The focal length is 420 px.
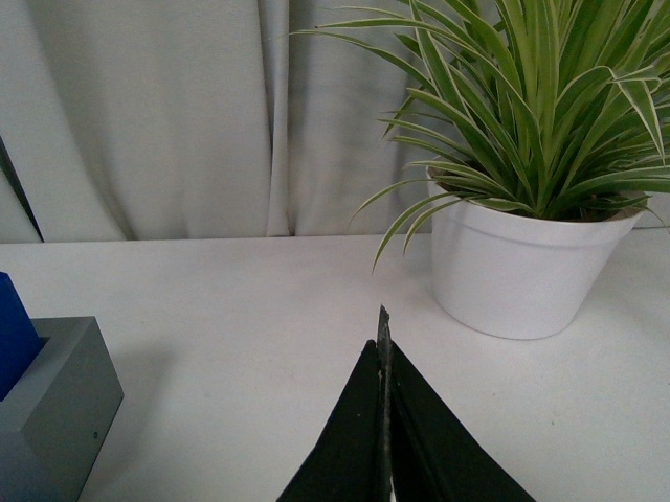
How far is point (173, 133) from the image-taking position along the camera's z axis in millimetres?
459

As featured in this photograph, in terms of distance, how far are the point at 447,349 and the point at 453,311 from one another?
44mm

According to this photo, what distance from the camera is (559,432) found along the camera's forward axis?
299 mm

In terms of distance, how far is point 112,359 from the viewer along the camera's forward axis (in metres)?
0.360

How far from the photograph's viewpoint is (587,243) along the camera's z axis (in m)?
0.303

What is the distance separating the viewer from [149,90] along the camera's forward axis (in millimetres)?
430

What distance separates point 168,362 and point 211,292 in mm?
105

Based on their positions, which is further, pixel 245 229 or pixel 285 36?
pixel 245 229

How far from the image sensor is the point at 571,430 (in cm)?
30.0

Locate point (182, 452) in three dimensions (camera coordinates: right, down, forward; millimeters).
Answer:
(-105, 135, 283)

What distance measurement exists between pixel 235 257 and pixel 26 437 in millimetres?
313

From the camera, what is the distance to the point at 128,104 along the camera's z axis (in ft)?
1.439

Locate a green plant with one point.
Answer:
(539, 120)

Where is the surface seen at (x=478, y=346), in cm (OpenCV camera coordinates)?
(13.0, 8.2, 37.6)

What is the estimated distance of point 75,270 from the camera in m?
0.488

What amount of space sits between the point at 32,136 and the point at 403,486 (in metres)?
0.523

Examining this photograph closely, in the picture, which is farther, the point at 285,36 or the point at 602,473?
the point at 285,36

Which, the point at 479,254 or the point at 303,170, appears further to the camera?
the point at 303,170
